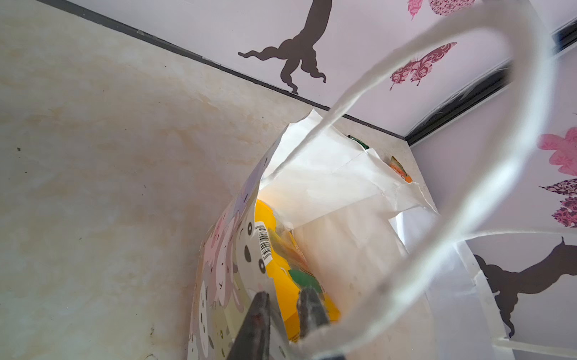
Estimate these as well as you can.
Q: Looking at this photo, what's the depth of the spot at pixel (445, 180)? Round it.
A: approximately 85cm
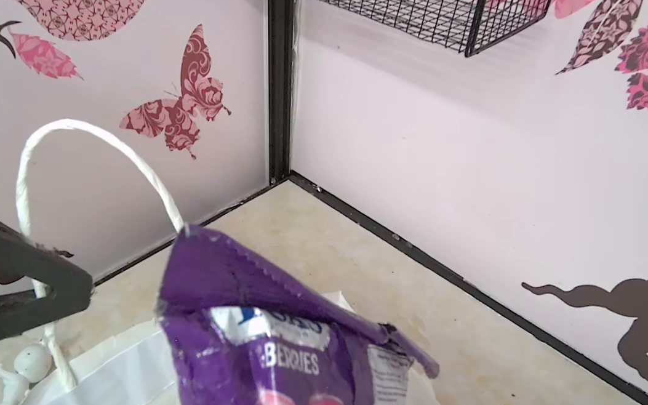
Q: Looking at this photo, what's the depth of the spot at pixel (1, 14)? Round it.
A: approximately 42cm
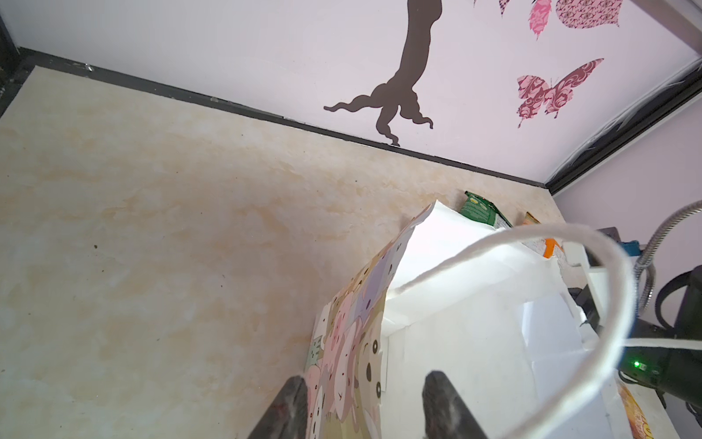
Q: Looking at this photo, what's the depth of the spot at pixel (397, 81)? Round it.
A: approximately 58cm
